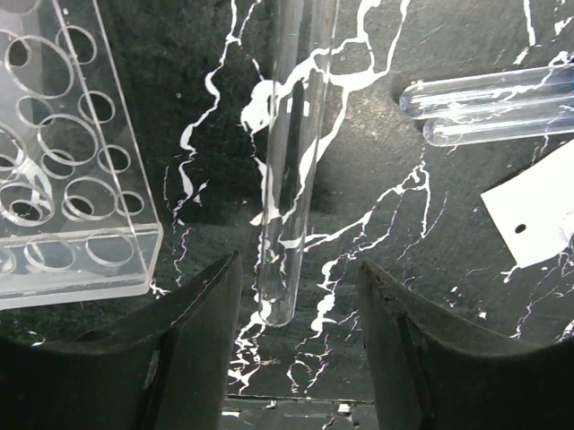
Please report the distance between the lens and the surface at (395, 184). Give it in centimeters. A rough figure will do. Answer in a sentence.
The camera is separated from the surface at (395, 184) by 16 centimeters.
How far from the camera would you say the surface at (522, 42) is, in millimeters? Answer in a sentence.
The distance between the lens and the surface at (522, 42) is 134 millimeters.
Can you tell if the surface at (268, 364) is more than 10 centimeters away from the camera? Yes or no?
yes
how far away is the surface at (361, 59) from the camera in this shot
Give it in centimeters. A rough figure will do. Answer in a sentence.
The surface at (361, 59) is at a depth of 13 centimeters.
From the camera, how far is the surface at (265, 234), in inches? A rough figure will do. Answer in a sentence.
The camera is separated from the surface at (265, 234) by 7 inches.
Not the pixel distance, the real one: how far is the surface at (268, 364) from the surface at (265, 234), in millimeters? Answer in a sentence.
A straight line from the surface at (268, 364) to the surface at (265, 234) would be 98 millimeters long.
